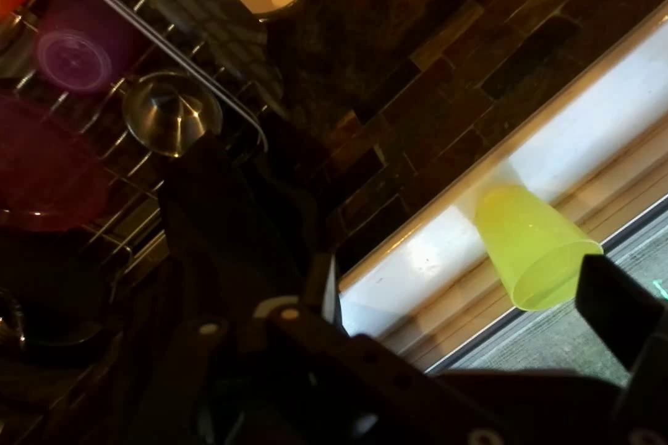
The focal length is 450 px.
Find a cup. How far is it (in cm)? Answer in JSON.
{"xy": [537, 245], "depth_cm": 32.2}
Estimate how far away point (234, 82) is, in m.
0.50
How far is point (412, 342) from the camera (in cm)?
46.7
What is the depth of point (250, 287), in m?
0.43
